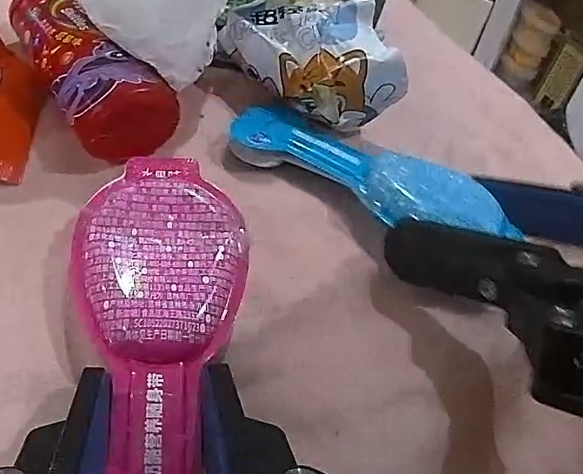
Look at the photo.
The distance between the lens and the spot at x=510, y=336 is 16 cm.
Checking the spot at x=159, y=243 against the spot at x=341, y=293, the one with less depth is the spot at x=159, y=243.
From the lens, the spot at x=559, y=255 is about 12 cm away.
The camera sees the spot at x=548, y=417 at a depth of 15 cm.
The distance from the camera to the spot at x=470, y=336 exceeds that to the spot at x=227, y=268 by 3 cm.
The real-world distance between the spot at x=470, y=336 and the spot at x=341, y=293 is approximately 4 cm.
